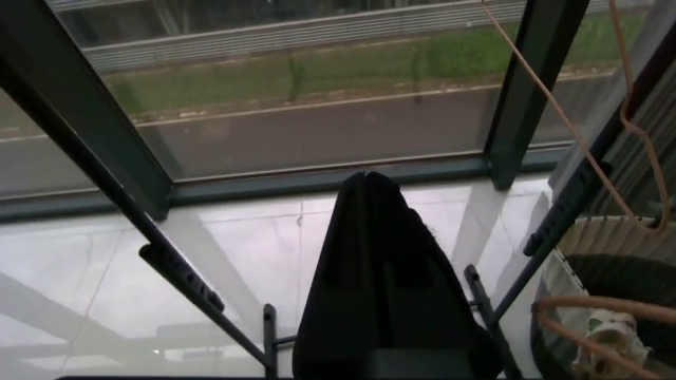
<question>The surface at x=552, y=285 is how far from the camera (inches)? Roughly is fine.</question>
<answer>32 in</answer>
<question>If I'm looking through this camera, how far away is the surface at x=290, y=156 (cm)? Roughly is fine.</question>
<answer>149 cm</answer>
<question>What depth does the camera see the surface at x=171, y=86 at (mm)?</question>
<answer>1217 mm</answer>
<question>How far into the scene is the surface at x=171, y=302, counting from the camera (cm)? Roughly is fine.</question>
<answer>127 cm</answer>
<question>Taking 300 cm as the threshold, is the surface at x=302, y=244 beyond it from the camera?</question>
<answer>no</answer>
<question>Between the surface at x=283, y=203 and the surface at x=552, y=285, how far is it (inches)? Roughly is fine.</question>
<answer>40 in</answer>
